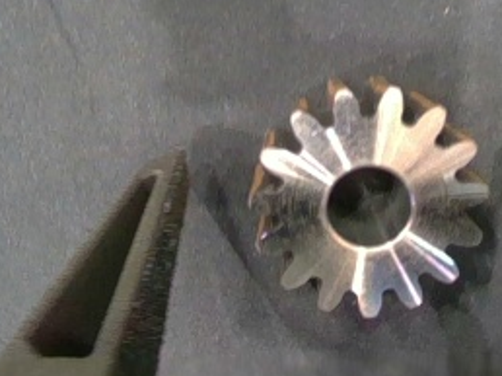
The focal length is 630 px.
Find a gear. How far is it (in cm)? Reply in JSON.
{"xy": [364, 195], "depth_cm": 13.1}
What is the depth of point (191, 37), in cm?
12.7
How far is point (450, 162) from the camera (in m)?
0.122
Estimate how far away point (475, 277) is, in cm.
14.1
